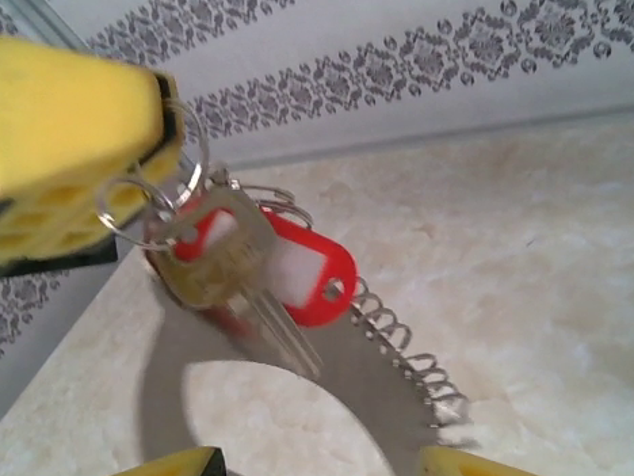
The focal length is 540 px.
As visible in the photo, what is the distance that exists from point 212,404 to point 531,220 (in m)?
0.312

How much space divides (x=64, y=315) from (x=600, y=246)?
71.6 cm

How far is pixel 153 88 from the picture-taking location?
113 millimetres

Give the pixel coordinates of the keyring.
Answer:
(213, 255)

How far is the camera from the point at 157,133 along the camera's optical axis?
113mm

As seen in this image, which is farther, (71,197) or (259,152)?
(259,152)

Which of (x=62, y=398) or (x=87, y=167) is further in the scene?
(x=62, y=398)

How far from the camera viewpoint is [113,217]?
0.458 ft

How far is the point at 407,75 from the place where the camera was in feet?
1.803

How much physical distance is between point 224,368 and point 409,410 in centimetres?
20.7

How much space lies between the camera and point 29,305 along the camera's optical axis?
2.465 feet

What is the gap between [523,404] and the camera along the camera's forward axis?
31.4 centimetres

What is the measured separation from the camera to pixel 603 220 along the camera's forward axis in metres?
0.372

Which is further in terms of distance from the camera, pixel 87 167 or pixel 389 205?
pixel 389 205

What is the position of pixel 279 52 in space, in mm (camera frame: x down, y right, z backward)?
(-208, -42, -613)

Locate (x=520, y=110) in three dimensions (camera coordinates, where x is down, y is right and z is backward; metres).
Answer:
(-0.121, 0.194, -0.513)

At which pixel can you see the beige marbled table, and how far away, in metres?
(588,293), 0.341 metres

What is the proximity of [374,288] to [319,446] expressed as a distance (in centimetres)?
14.3

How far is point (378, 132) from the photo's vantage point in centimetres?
63.3
